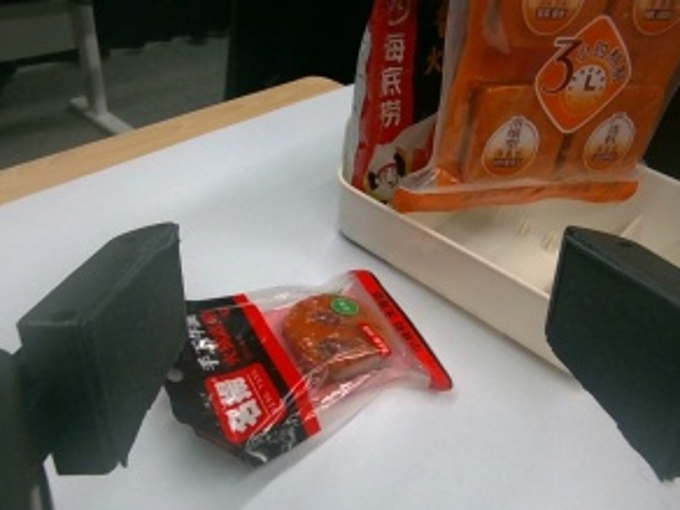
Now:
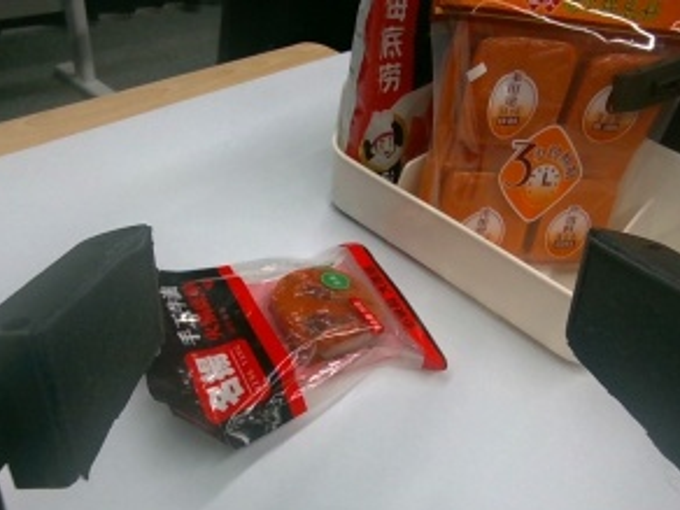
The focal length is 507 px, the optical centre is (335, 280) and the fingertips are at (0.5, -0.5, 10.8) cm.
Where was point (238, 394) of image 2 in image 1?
[256, 416]
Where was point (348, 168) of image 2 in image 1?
[354, 198]
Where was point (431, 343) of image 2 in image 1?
[437, 364]
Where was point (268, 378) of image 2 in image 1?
[284, 400]
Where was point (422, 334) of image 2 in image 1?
[428, 355]
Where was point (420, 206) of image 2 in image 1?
[424, 232]
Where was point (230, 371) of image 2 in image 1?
[248, 394]
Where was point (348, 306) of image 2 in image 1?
[357, 330]
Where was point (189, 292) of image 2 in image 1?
[207, 320]
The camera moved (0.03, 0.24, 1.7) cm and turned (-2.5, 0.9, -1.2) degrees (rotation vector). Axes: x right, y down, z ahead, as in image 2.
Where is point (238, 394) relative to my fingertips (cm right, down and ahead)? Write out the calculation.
Match in image 1: (256, 416)
Lens distortion: small
Corrected for the turn = (256, 416) rotated by (2.5, -0.9, 1.2) degrees = (246, 391)
Disparity in x = 246 - 238 = 8 px, too small to triangulate
Depth ≈ 23.2 cm
Right of the camera = (x - centre x) * depth / focal length = (238 - 335) * 23.2 / 507 = -4.4 cm
Down from the camera = (y - centre y) * depth / focal length = (394 - 280) * 23.2 / 507 = 5.2 cm
Offset = (right, down, depth) - fingertips = (-4.4, 5.2, 23.2) - (0.5, -0.5, 10.8) = (-4.9, 5.7, 12.4) cm
Between the fingers? no
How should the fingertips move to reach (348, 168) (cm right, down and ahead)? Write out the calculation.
Match in image 1: (354, 198)
Lens distortion: small
Corrected for the turn = (354, 198) rotated by (2.5, -0.9, 1.2) degrees = (348, 176)
Disparity in y = 176 - 168 = 8 px, too small to triangulate
Depth ≈ 33.4 cm
Right of the camera = (x - centre x) * depth / focal length = (348 - 335) * 33.4 / 507 = 0.9 cm
Down from the camera = (y - centre y) * depth / focal length = (168 - 280) * 33.4 / 507 = -7.4 cm
Offset = (right, down, depth) - fingertips = (0.9, -7.4, 33.4) - (0.5, -0.5, 10.8) = (0.4, -6.9, 22.6) cm
Between the fingers? no
